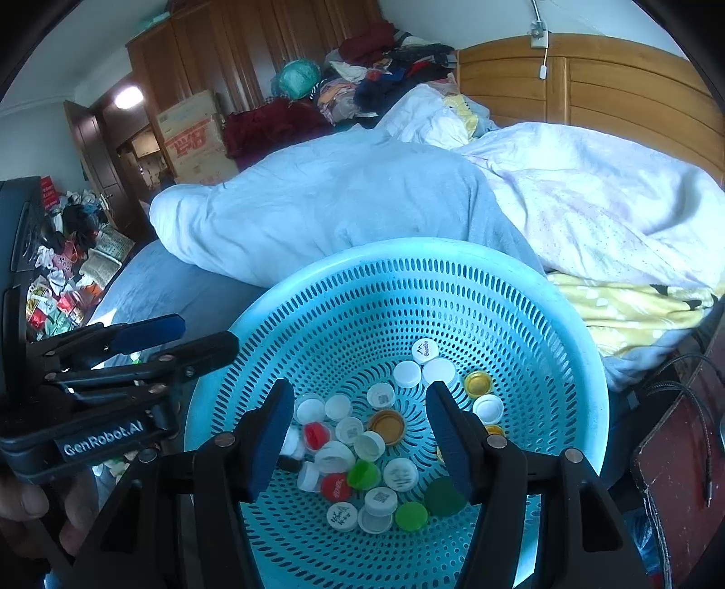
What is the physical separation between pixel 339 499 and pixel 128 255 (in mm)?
2344

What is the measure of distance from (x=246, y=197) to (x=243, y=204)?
58 millimetres

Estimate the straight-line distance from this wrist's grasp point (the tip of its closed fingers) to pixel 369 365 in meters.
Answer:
0.212

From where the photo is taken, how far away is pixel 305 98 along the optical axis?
1333mm

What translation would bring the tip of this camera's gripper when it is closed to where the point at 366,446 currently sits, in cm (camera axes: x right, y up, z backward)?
(0.8, -9.4, -12.3)

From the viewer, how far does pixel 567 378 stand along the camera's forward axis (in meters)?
0.166

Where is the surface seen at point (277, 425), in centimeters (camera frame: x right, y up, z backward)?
(-3.0, -4.2, -9.6)

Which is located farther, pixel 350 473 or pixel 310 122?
pixel 310 122

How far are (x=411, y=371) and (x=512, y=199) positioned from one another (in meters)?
0.312

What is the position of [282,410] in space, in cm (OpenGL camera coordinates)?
(-3.0, -3.8, -10.3)

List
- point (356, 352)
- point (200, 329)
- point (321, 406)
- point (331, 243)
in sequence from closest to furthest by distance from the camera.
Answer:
point (321, 406) → point (356, 352) → point (331, 243) → point (200, 329)

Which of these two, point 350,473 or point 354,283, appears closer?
point 350,473

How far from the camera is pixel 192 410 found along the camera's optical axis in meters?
0.223

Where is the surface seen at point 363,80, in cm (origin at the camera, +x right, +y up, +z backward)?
(3.8, 129.6, -114.8)

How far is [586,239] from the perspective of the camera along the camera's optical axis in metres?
0.251

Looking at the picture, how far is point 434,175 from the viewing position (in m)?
0.435

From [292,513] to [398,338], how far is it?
0.792 ft

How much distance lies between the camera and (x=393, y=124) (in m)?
1.042

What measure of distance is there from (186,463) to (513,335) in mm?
279

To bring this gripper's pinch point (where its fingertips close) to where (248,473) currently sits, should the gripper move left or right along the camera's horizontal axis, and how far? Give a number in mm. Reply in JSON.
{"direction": "left", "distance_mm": 32}

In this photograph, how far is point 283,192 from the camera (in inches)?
33.64

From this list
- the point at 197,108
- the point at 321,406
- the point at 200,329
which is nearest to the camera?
the point at 321,406

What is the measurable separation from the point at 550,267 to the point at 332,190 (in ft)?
1.601

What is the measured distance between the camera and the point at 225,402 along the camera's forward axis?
254mm

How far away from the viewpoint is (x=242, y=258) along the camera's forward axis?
59.8 cm

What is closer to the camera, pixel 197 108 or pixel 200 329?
pixel 200 329

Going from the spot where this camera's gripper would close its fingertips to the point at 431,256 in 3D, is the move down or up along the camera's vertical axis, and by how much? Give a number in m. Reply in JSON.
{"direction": "up", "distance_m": 0.100}
